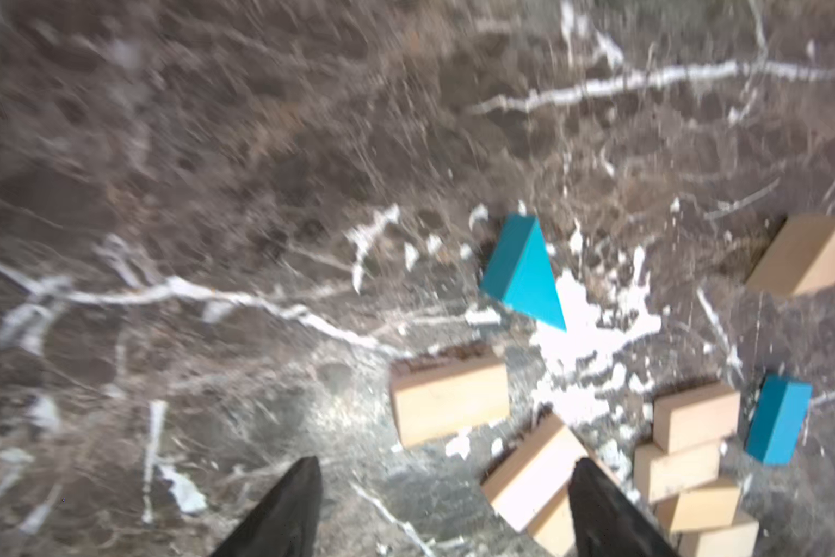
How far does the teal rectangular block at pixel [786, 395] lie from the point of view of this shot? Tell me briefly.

About 25.9 cm.

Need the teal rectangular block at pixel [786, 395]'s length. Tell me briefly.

Looks like 6.1 cm.

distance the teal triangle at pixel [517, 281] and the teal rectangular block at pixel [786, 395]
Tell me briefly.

24.4 cm or so.

